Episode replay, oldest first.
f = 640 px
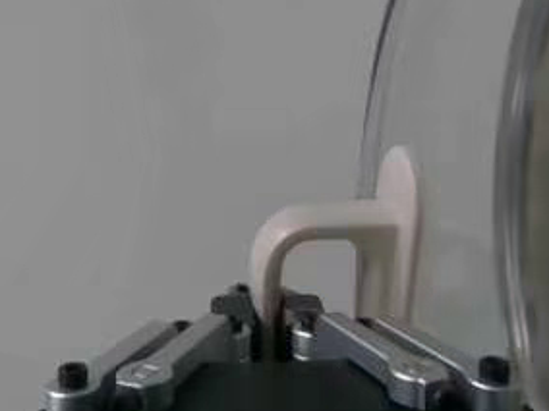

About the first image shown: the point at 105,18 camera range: 50 centimetres
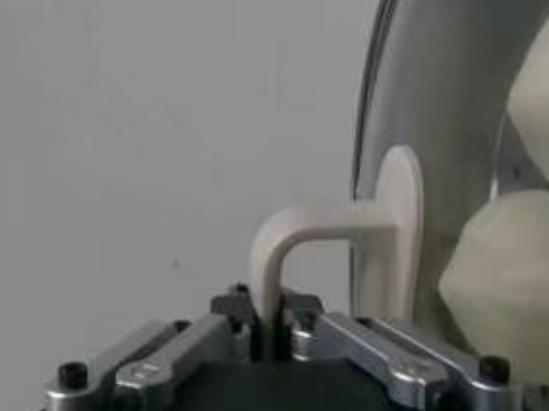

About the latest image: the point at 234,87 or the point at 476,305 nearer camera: The point at 476,305
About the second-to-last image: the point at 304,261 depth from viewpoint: 57 centimetres
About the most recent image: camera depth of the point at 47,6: 45 centimetres
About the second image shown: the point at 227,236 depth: 52 centimetres
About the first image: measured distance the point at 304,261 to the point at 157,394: 42 centimetres
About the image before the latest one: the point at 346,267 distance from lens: 57 centimetres
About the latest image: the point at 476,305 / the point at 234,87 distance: 29 centimetres
